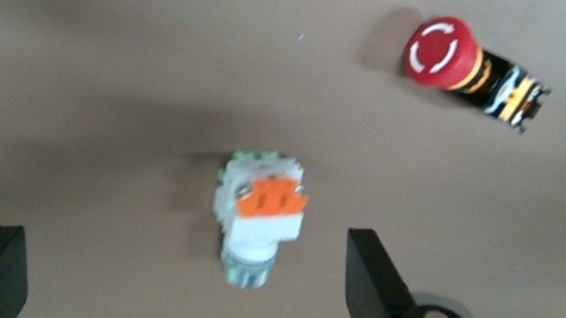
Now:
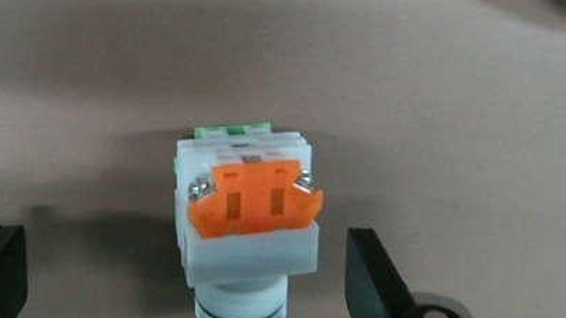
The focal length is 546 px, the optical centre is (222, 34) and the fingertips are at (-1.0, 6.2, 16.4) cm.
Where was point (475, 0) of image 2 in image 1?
[400, 90]
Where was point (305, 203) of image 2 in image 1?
[298, 202]
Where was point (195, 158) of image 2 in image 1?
[239, 172]
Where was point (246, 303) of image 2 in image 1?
[255, 254]
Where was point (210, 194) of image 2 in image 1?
[249, 195]
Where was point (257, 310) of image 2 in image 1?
[260, 258]
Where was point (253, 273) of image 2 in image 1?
[263, 238]
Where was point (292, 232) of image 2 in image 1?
[288, 217]
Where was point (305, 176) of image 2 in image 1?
[298, 186]
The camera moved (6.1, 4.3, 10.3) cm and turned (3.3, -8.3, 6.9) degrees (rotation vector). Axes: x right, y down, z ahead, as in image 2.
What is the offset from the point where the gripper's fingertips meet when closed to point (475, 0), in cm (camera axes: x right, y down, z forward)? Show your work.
In image 1: (400, 90)
Lens distortion: small
With the camera's turn undone = (400, 90) rotated by (-3.3, 8.3, -6.9) degrees = (502, 98)
Shift in y = 98 - 0 = 98 px
Pixels from centre = 98 - 34 = 64 px
Depth = (focal length * move down - pixels from centre * move ahead) / shift = (546 * 4.3 - 64 * 10.3) / 98 = (2347.8 - 659.2) / 98 = 1688.6 / 98 = 17.2 cm
Right of the camera = (x - centre x) * depth / focal length = (475 - 222) * 17.2 / 546 = 8.0 cm
Down from the camera = (y - centre y) * depth / focal length = (0 - 34) * 17.2 / 546 = -1.1 cm
Offset = (right, down, depth) - fingertips = (8.0, -1.1, 17.2) - (-1.0, 6.2, 16.4) = (9.0, -7.3, 0.8) cm
If I closed now, would that point be between the fingertips? no
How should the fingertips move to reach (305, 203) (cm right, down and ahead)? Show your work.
In image 1: (298, 202)
Lens distortion: small
With the camera's turn undone = (298, 202) rotated by (-3.3, 8.3, -6.9) degrees = (406, 228)
Shift in x = 406 - 305 = 101 px
Pixels from centre = 406 - 222 = 184 px
Depth = (focal length * move right - pixels from centre * move ahead) / shift = (546 * 6.1 - 184 * 10.3) / 101 = (3330.6 - 1895.2) / 101 = 1435.4 / 101 = 14.2 cm
Right of the camera = (x - centre x) * depth / focal length = (305 - 222) * 14.2 / 546 = 2.2 cm
Down from the camera = (y - centre y) * depth / focal length = (203 - 34) * 14.2 / 546 = 4.4 cm
Offset = (right, down, depth) - fingertips = (2.2, 4.4, 14.2) - (-1.0, 6.2, 16.4) = (3.2, -1.8, -2.2) cm
If I closed now, would that point be between the fingertips? no
